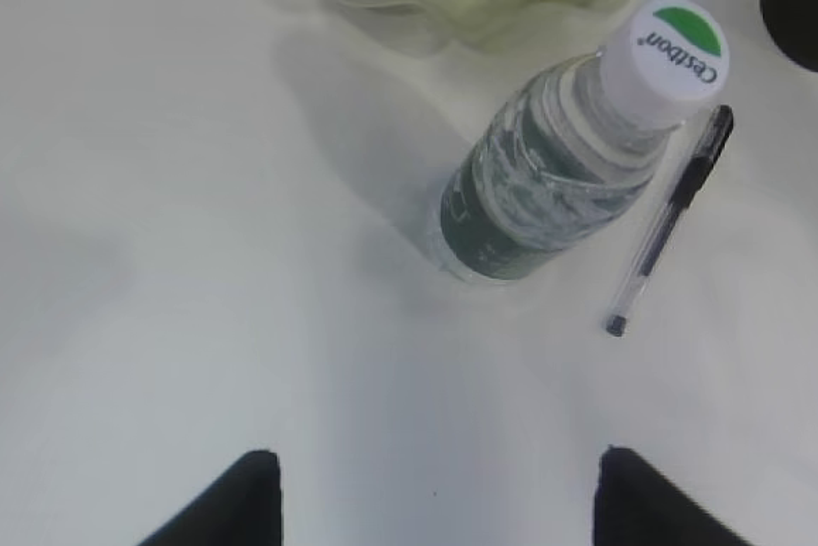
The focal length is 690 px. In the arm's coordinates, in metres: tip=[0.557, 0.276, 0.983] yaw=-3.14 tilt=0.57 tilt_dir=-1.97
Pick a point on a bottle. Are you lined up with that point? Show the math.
Bottle: pixel (540, 197)
Going straight down, the gripper lands at: (322, 452)
Offset right in the image ~ 0.063 m
Offset up in the image ~ 0.093 m
Image right, in the arm's axes = (cos(yaw), sin(yaw)) = (cos(-3.14), sin(-3.14)) = (-1.000, -0.002)
Image up, in the arm's axes = (-sin(yaw), cos(yaw)) = (0.002, -1.000)
Move = offset right * image right + offset up * image up = 0.063 * (-1.000, -0.002) + 0.093 * (0.002, -1.000) = (-0.063, -0.093) m
Goal = tip + move = (0.557, 0.276) + (-0.063, -0.093) = (0.494, 0.183) m
Distance to move = sqrt((-0.063)**2 + (-0.093)**2) = 0.112 m
Lined up (within 0.02 m)? 0.112 >= 0.02, so no
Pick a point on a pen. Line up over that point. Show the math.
Pen: pixel (667, 219)
Going straight down, the gripper lands at: (322, 452)
Offset right in the image ~ 0.184 m
Offset up in the image ~ 0.126 m
Image right, in the arm's axes = (cos(yaw), sin(yaw)) = (cos(-3.14), sin(-3.14)) = (-1.000, -0.002)
Image up, in the arm's axes = (-sin(yaw), cos(yaw)) = (0.002, -1.000)
Move = offset right * image right + offset up * image up = 0.184 * (-1.000, -0.002) + 0.126 * (0.002, -1.000) = (-0.184, -0.126) m
Goal = tip + move = (0.557, 0.276) + (-0.184, -0.126) = (0.373, 0.150) m
Distance to move = sqrt((-0.184)**2 + (-0.126)**2) = 0.223 m
Lined up to begin with (within 0.02 m)? 0.223 >= 0.02, so no
